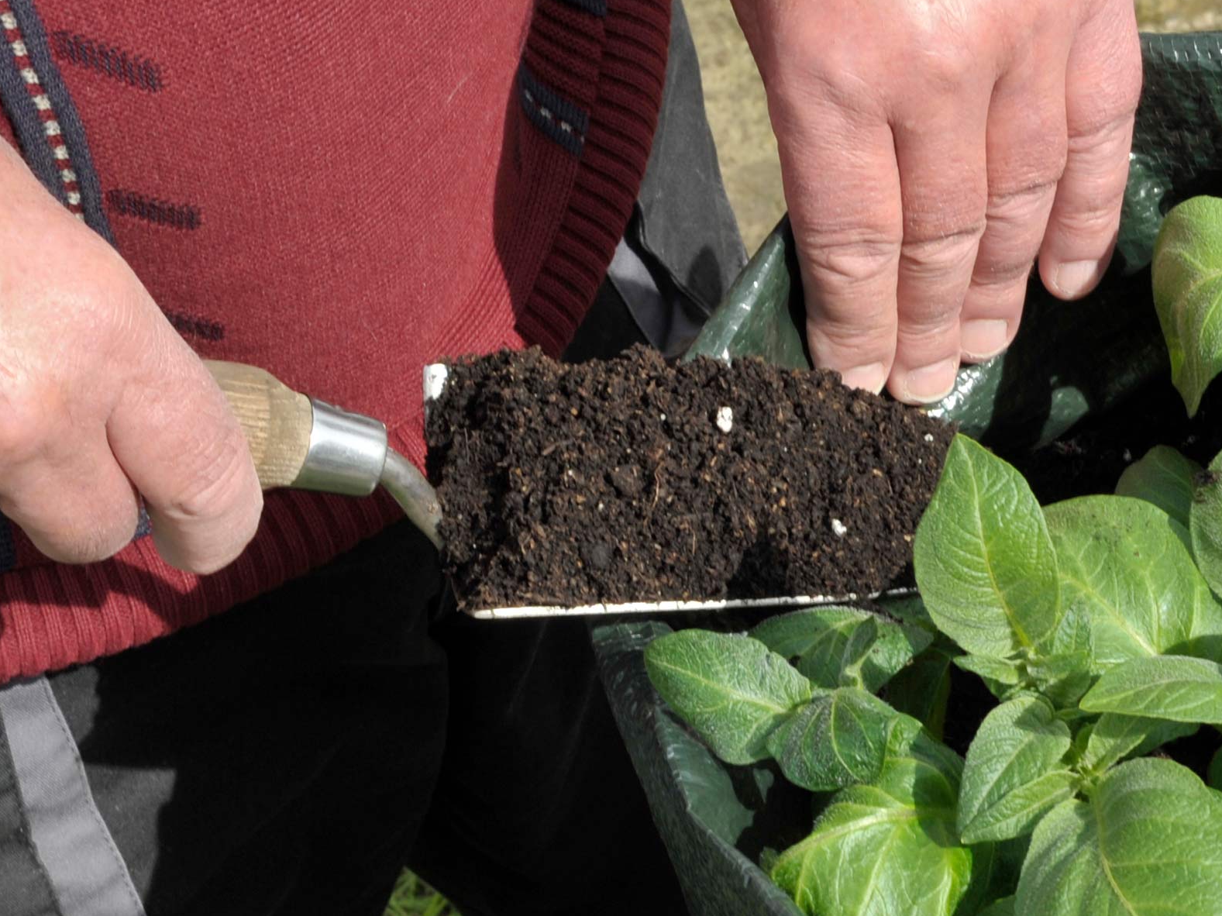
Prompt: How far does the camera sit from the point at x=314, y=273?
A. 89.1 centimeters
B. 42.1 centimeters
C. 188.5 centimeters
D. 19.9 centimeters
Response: A

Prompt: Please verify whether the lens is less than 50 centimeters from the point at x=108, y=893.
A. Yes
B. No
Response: B

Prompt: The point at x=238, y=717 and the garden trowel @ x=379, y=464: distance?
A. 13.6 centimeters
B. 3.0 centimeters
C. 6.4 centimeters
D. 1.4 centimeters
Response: A

